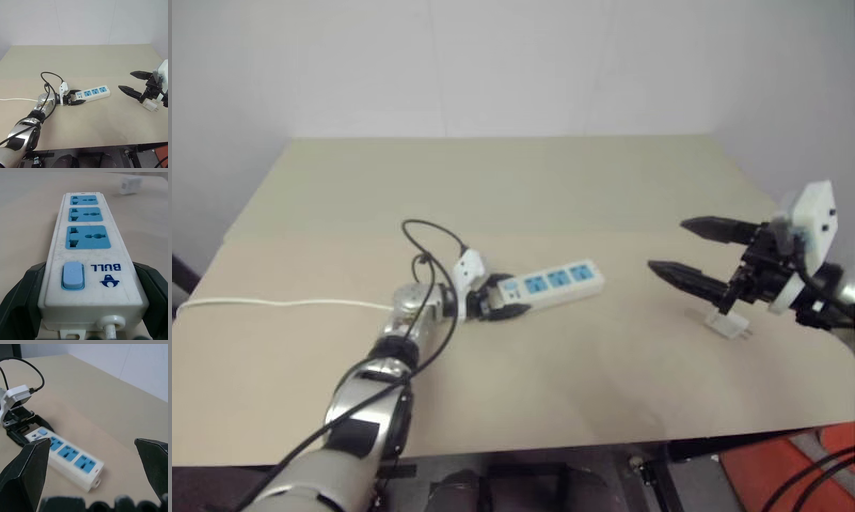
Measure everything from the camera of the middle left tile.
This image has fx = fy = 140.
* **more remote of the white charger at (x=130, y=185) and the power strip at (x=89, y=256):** the white charger
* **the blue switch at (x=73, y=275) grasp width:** 1.2 centimetres
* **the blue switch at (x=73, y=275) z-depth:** 7.7 centimetres
